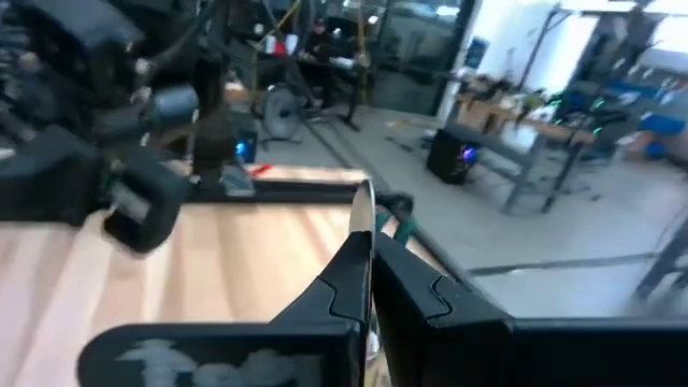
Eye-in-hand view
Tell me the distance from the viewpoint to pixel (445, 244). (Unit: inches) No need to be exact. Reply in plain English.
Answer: From where the picture was taken, pixel (445, 244) is about 96 inches away.
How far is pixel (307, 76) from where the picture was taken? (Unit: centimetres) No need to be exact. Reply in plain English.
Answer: From the lens, pixel (307, 76) is about 406 centimetres away.
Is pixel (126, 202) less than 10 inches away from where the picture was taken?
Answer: Yes.
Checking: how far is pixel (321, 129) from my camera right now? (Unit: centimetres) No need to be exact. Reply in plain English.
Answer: The z-distance from the camera to pixel (321, 129) is 419 centimetres.
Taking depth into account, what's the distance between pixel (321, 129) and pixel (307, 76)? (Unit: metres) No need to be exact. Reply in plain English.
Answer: Straight-line distance, pixel (321, 129) to pixel (307, 76): 0.63 metres.
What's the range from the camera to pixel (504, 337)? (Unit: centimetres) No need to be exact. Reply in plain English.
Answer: Seen from the camera, pixel (504, 337) lies at a depth of 4 centimetres.
